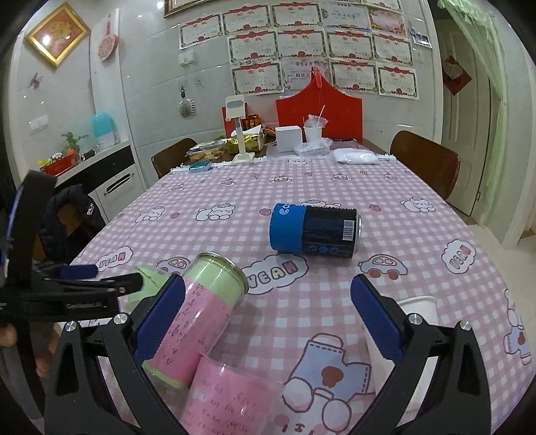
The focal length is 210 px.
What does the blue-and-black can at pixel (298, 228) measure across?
58 millimeters

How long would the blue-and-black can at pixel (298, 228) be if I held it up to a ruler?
111 millimeters

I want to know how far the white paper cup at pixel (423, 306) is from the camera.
114 millimeters

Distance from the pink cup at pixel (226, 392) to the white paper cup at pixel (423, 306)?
152 millimeters

